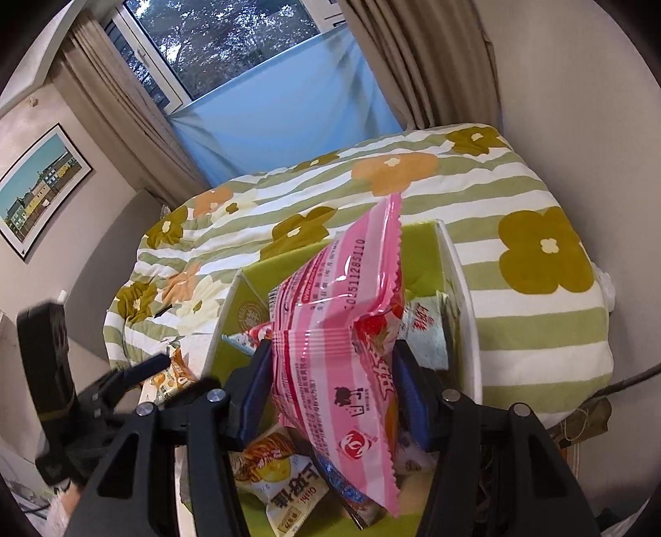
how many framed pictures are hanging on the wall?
just one
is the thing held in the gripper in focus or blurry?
mostly in focus
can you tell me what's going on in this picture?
a black gripper is holding a pink packet over a green bin of other packets, with a striped, flowery bed and a window behind.
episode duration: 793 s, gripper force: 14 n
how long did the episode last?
the episode lasted 793 s.
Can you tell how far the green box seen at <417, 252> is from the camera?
23.5 cm
